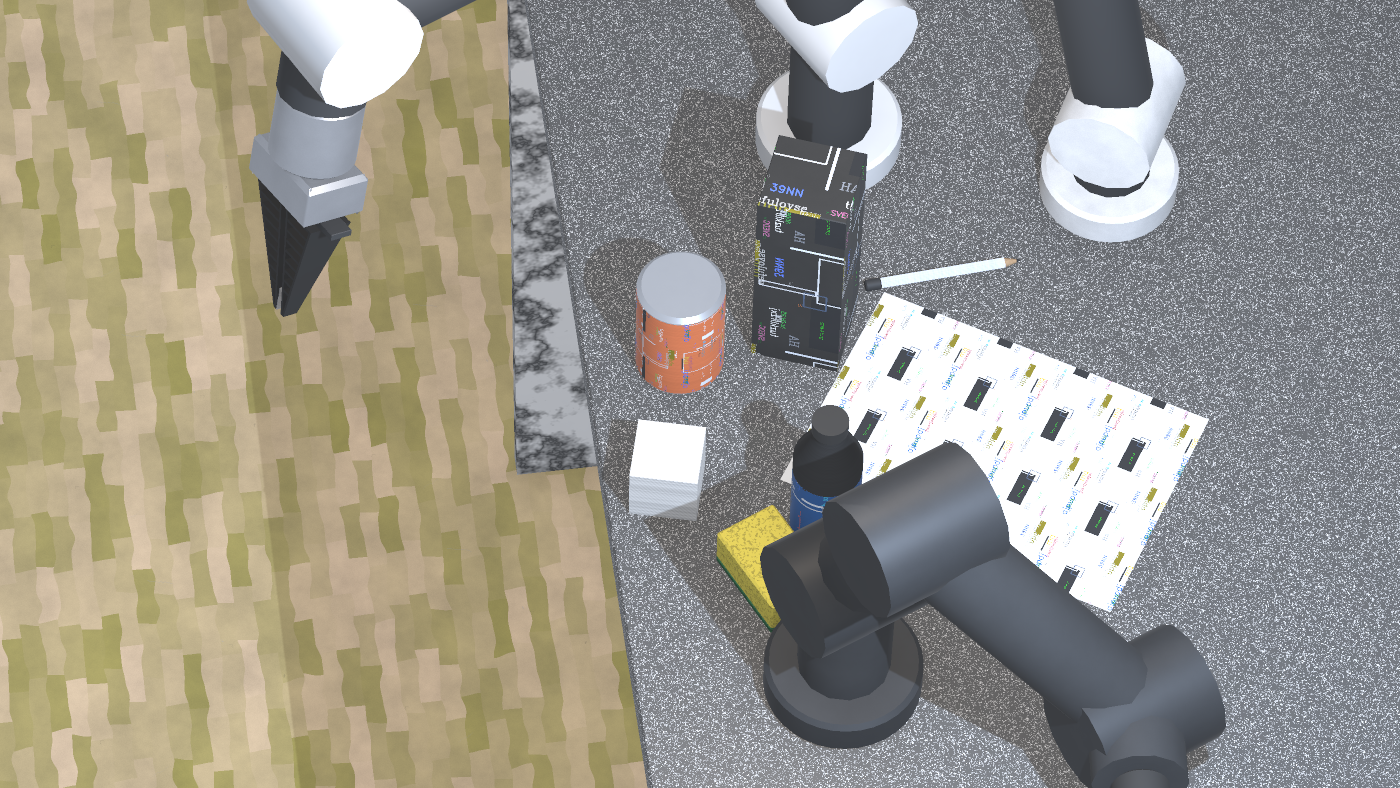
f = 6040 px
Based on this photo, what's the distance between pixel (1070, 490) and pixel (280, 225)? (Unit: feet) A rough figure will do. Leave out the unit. 2
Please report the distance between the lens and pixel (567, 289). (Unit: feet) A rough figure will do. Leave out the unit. 19
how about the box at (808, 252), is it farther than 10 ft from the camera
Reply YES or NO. YES
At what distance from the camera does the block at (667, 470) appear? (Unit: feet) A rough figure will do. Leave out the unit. 16
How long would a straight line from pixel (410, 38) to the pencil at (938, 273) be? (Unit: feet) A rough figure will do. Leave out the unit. 2
